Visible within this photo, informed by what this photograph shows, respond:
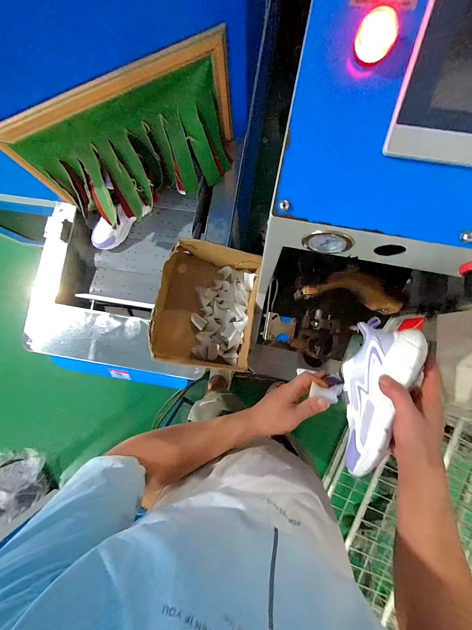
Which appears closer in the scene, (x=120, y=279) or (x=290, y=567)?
(x=290, y=567)

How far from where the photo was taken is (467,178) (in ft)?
0.685

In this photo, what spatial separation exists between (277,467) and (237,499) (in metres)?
0.083

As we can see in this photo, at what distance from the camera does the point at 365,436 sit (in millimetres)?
355

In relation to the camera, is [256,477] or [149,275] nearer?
[256,477]

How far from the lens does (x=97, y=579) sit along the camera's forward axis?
0.571 ft

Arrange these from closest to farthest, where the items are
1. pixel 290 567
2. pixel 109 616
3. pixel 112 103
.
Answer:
pixel 109 616, pixel 290 567, pixel 112 103

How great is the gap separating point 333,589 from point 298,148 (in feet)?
1.444

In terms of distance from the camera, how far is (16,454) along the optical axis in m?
1.334

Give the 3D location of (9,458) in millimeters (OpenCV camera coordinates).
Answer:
(-1277, 805, 1323)

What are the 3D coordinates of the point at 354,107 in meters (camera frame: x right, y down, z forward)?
(0.107, -0.187, 0.211)

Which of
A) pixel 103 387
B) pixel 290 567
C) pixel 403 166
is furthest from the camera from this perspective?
pixel 103 387

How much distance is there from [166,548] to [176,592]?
0.111ft

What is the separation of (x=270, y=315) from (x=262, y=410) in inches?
7.39

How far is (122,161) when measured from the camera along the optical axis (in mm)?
644

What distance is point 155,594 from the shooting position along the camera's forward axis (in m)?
0.172

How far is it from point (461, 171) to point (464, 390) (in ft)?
3.206

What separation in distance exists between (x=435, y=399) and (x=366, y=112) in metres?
0.377

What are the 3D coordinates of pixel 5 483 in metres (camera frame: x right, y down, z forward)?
(-1.246, 0.907, 1.268)

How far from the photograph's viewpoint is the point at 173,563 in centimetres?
19.5

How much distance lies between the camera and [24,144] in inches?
21.10

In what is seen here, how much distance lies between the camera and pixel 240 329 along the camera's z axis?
681 millimetres
